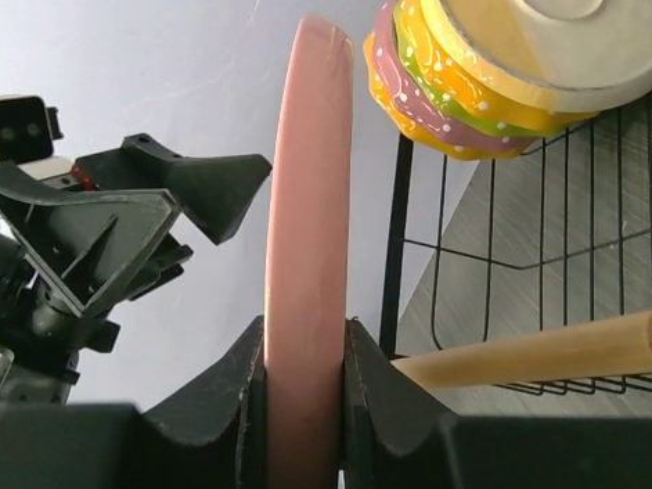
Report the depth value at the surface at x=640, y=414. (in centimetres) It's 36.7 cm away.
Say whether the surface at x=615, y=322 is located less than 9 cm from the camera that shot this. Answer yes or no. No.
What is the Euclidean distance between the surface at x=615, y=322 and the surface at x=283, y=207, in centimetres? Somewhere around 12.7 cm.
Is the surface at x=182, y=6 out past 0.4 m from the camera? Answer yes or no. Yes.
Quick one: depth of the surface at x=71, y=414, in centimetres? Roughly 3.3 cm from the viewpoint.
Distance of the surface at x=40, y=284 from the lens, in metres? 0.363 m, roughly.
